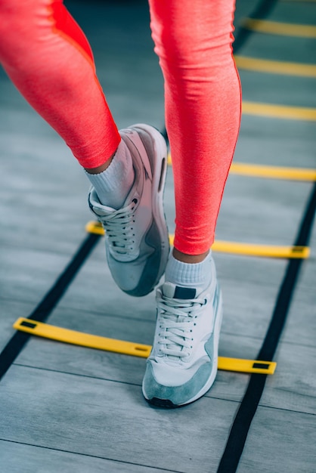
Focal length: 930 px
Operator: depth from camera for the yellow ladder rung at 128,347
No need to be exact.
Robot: approx. 151 cm
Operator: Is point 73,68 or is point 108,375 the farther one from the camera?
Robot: point 108,375
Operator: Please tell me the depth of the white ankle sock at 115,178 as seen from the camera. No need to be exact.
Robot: approx. 136 cm
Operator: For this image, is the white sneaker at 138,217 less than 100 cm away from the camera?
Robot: no
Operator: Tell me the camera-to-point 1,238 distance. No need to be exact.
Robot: approx. 184 cm
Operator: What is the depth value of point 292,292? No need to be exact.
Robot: approx. 166 cm
